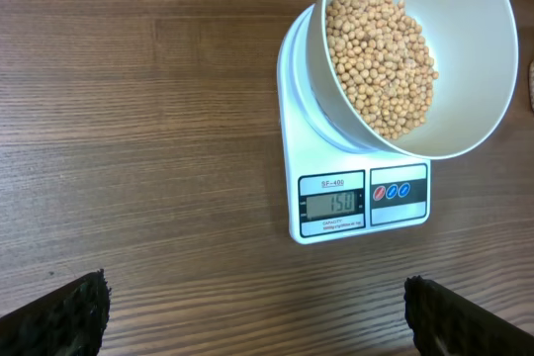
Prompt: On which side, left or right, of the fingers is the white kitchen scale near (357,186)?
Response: Right.

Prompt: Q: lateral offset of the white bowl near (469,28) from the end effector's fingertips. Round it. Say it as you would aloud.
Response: Right seventeen centimetres.

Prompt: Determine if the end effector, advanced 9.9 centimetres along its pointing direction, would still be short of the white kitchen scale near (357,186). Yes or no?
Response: Yes.

